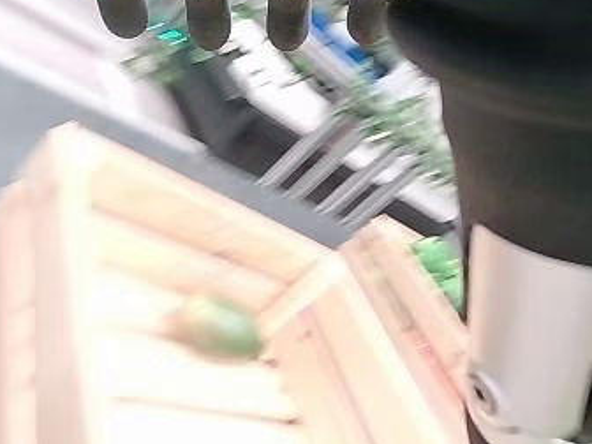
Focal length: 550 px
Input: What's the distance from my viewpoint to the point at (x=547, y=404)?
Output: ~9.3 cm
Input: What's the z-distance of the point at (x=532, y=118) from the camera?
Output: ~6.3 cm
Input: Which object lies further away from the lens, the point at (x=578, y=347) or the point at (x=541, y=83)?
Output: The point at (x=578, y=347)
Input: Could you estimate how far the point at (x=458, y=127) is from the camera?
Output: ~7.3 cm
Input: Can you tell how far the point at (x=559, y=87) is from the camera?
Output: ~5.9 cm
